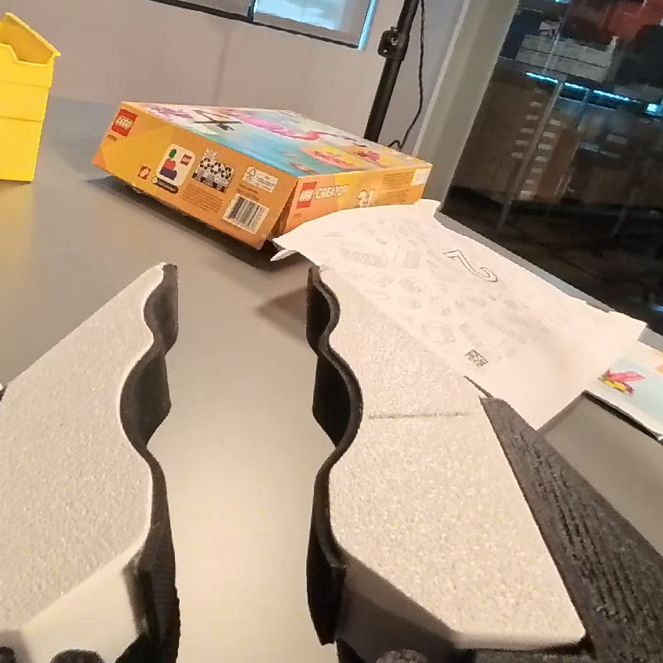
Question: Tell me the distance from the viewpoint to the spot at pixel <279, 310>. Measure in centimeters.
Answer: 40.1

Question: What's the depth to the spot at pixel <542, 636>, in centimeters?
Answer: 6.7

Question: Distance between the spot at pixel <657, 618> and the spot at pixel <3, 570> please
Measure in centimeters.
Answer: 6.9

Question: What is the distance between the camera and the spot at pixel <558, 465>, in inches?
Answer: 3.5

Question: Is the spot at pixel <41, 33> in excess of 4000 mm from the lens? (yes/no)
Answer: no

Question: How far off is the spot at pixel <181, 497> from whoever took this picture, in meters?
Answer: 0.230

